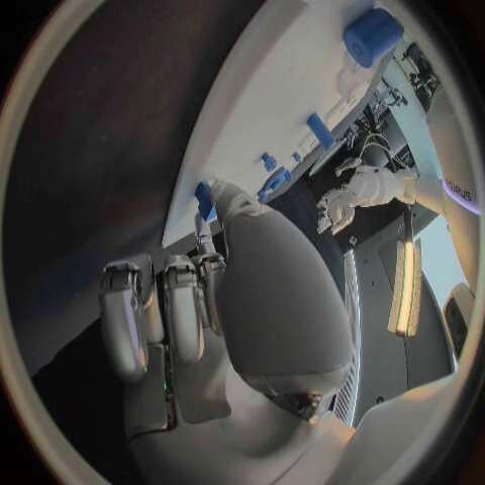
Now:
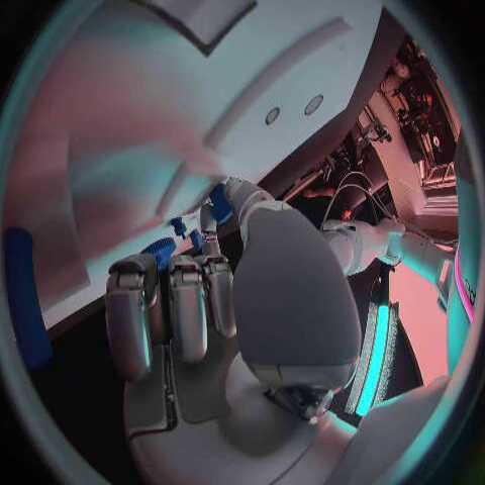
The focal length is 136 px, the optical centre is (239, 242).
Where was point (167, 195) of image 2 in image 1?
[308, 135]
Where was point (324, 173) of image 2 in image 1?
[348, 140]
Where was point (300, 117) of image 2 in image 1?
[346, 107]
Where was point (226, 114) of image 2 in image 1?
[332, 109]
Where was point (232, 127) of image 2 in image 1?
[333, 114]
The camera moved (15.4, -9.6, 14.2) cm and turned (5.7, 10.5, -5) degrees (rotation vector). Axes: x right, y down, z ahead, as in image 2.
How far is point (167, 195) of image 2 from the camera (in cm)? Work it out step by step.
In image 1: (308, 135)
Lens distortion: too large to triangulate
Estimated depth ~ 9.4 cm
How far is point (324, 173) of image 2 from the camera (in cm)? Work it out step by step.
In image 1: (348, 140)
Lens distortion: too large to triangulate
Estimated depth ~ 112.8 cm
